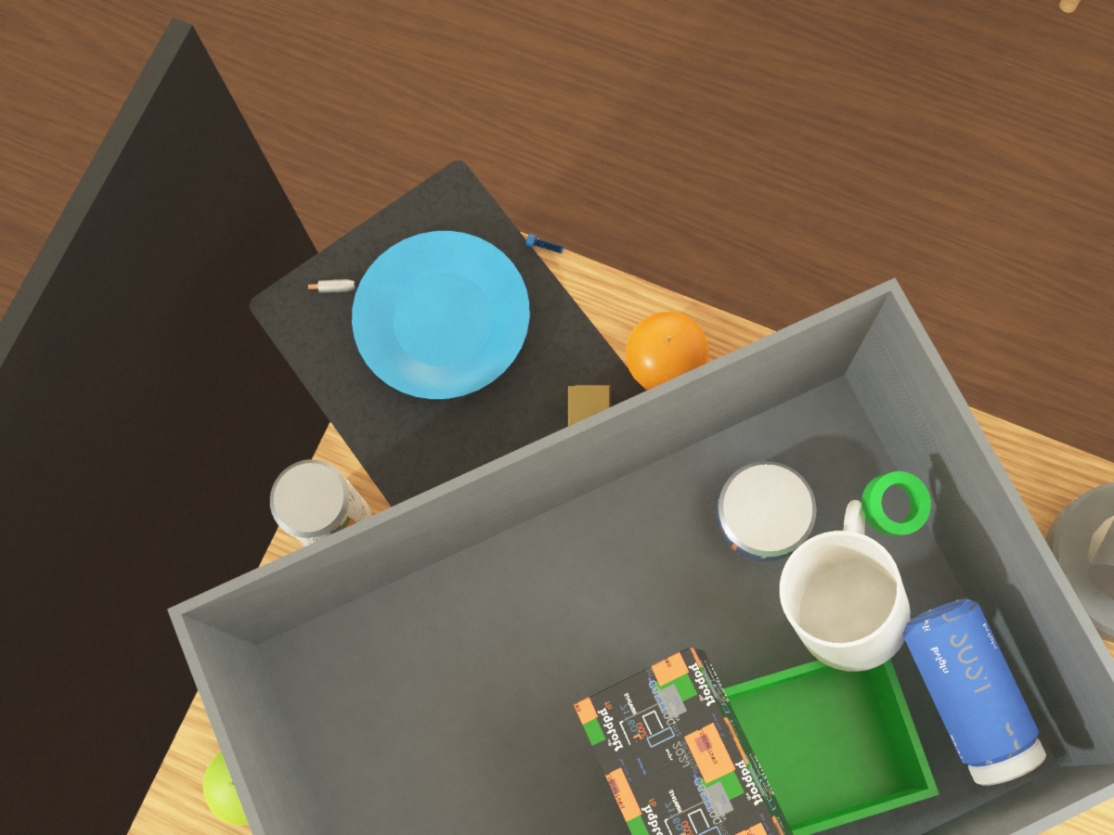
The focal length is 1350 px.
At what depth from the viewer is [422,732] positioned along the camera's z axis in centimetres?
117.3

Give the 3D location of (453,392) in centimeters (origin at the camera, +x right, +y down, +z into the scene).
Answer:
(-9.5, -2.2, 123.7)

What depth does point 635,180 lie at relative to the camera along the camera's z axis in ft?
7.512

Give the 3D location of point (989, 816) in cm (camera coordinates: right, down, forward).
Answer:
(33.6, 31.0, 105.2)

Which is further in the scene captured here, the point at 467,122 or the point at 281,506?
the point at 467,122

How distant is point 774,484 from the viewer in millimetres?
1183

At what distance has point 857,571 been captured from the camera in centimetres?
111.6

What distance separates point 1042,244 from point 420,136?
105.8 cm

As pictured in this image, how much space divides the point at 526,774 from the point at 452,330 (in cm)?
40.9

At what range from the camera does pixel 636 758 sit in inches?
40.76

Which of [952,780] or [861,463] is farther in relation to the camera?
[861,463]

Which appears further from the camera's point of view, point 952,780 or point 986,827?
point 952,780

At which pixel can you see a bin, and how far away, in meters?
(833, 743), 1.154 meters

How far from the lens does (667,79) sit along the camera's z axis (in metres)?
2.338

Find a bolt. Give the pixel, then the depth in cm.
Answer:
(542, 244), 128.3 cm

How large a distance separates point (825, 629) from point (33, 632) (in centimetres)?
78.7

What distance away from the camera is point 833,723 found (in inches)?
45.61

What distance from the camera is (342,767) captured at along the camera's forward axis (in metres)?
1.168

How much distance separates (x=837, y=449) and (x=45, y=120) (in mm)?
1710
